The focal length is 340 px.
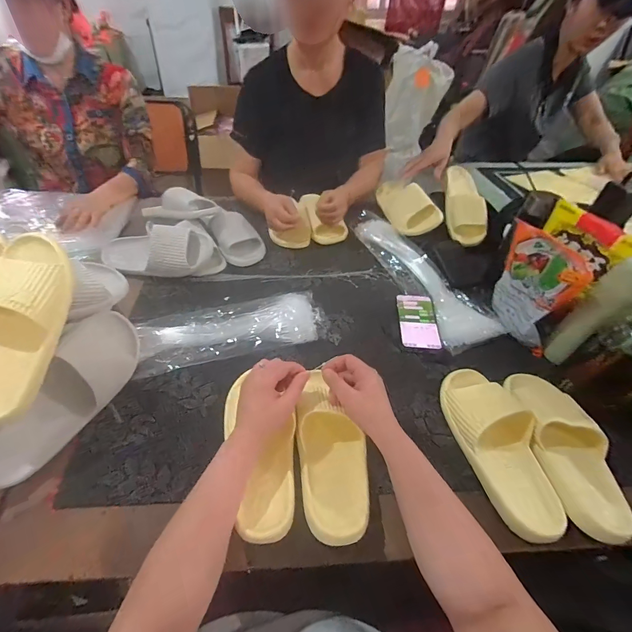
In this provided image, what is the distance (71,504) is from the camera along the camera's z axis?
404 millimetres

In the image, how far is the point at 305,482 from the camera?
1.446 feet

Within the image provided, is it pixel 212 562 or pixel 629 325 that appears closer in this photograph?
pixel 212 562

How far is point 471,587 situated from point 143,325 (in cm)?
61.4

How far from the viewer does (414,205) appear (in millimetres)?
935

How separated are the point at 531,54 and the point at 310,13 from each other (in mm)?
691

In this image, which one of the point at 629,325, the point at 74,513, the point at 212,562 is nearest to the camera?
the point at 212,562

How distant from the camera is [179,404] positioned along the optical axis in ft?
1.727

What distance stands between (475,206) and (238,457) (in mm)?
864

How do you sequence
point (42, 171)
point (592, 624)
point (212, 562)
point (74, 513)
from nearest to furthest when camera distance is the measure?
point (212, 562) < point (74, 513) < point (592, 624) < point (42, 171)

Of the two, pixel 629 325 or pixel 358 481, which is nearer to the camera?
pixel 358 481

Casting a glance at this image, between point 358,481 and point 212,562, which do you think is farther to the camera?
point 358,481

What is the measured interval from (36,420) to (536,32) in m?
1.792

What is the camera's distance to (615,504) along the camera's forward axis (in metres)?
0.460

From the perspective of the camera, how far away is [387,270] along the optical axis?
2.735 ft

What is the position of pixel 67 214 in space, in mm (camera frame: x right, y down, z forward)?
(-660, -266, 870)

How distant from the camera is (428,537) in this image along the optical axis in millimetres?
385

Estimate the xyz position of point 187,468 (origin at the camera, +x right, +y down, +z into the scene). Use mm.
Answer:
(-182, 216, 457)

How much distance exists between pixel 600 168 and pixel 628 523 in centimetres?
110.5

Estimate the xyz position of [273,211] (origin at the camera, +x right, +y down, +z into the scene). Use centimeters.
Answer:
(-10.6, -24.6, 82.6)

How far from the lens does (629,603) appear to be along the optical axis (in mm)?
650

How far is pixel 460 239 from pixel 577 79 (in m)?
0.801

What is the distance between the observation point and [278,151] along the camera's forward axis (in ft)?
3.471
